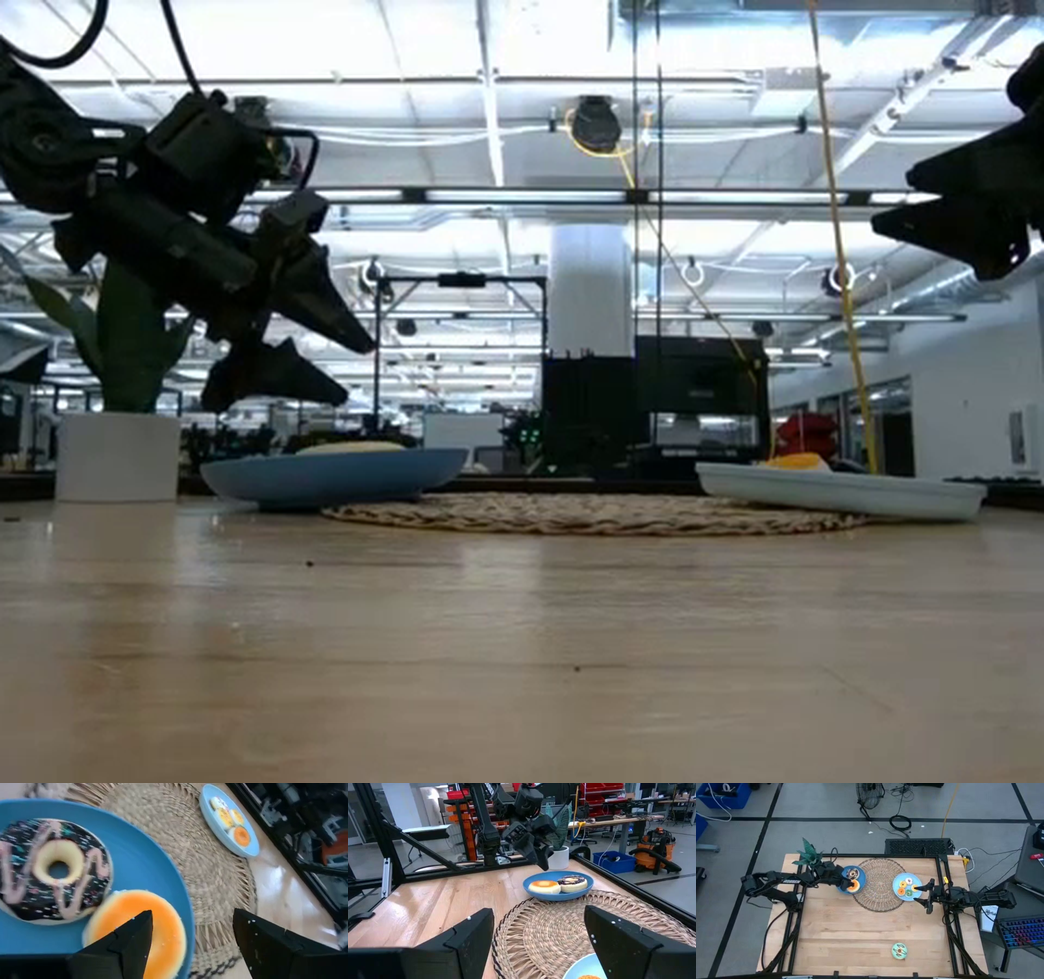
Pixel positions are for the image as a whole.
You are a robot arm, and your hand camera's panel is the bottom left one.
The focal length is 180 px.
**please estimate depth for the chocolate donut near x=54, y=869
No need to be exact.**
14 cm

**Which way is the orange donut near x=165, y=932 from the fingertips, left or right, and how far? No need to be exact.**
Left by 2 cm

**How far apart sideways are the gripper tips and the chocolate donut near x=54, y=869, and in what direction? No need to be exact.**
Left by 11 cm

**how far in front of the tool tip is the orange donut near x=165, y=932, along the approach
No need to be exact.**
3 cm

**Would the jaws have to travel up or down in the wrist-cam image to be aimed directly at the orange donut near x=165, y=932?**
Down

